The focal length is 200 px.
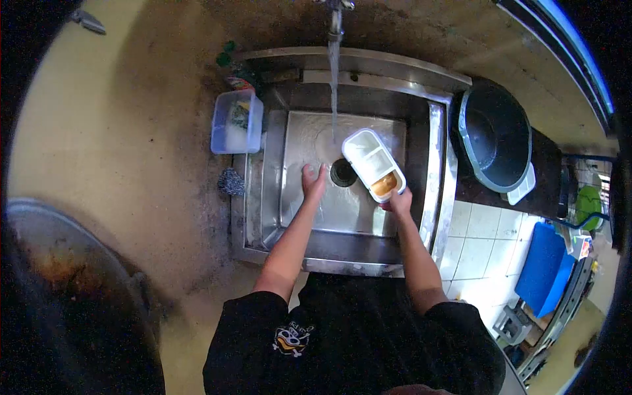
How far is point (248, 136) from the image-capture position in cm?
45.1

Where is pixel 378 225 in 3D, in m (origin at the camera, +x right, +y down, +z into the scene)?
(0.254, 0.086, 0.781)

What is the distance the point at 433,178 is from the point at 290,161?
20.61 inches

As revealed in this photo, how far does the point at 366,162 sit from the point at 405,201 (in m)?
0.18

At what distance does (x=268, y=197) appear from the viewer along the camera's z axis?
0.78 meters

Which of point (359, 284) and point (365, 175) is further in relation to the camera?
point (365, 175)

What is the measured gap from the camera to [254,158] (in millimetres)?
572

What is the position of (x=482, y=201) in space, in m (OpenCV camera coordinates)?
(0.652, -0.013, 0.585)

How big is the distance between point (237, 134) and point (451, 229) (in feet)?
4.71

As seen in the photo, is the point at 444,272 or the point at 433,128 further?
the point at 444,272

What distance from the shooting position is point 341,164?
2.565 ft

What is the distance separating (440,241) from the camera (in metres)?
0.53

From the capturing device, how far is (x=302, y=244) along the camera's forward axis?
1.602 ft

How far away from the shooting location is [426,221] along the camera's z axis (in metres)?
0.55

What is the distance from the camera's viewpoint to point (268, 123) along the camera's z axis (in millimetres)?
735

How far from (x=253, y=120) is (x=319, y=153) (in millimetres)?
352

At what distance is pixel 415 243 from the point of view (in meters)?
0.47

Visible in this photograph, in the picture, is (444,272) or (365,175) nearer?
(365,175)

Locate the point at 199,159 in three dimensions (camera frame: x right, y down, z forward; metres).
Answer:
(-0.277, -0.108, 0.421)

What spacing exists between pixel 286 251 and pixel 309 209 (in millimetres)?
140

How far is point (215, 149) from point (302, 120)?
0.39 metres
